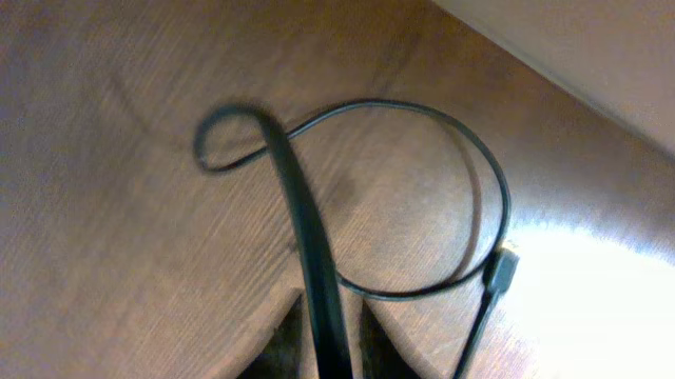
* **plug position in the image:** x=506, y=262
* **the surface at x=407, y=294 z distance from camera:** 10.9 inches
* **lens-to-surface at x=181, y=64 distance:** 10.5 inches
